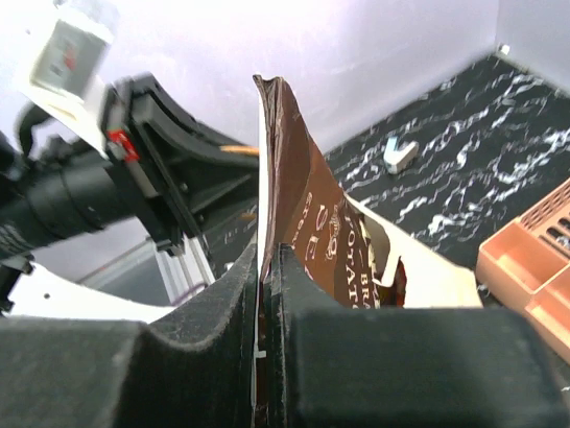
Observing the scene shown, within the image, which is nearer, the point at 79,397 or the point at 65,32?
the point at 79,397

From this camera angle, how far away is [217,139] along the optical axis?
27.1cm

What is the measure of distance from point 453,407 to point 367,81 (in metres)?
0.804

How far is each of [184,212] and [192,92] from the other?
16.95 inches

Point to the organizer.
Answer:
(560, 254)

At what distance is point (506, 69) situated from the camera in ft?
2.607

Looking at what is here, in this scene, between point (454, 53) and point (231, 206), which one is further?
point (454, 53)

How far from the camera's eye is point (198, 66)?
0.613 meters

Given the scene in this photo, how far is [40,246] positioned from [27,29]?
37.0 cm

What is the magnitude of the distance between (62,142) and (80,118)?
6.6 cm

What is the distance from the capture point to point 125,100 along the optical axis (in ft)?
0.764

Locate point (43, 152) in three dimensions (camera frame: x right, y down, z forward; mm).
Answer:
(-148, -37, 249)

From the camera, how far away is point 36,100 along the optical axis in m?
0.189

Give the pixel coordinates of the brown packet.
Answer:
(314, 226)

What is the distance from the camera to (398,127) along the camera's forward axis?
79.5 centimetres

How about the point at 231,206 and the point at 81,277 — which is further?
the point at 81,277

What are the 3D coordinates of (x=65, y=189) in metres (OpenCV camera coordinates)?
(-0.129, -0.014, 0.241)

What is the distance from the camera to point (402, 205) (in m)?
0.698

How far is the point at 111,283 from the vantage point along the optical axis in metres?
0.795
